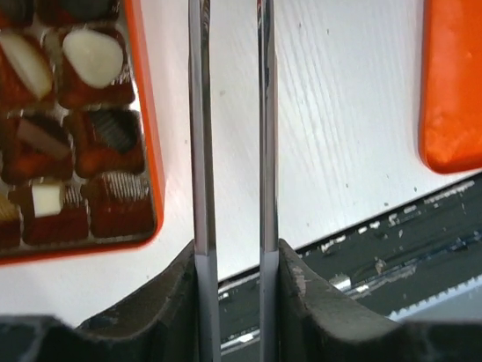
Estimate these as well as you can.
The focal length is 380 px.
From the camera's view, to sweep the cream-white chocolate at pixel (93, 51) away from the gripper, do you sweep to the right? No
Does hugging the left side of the frame give more or less clearance from the cream-white chocolate at pixel (93, 51) than hugging the right side? Less
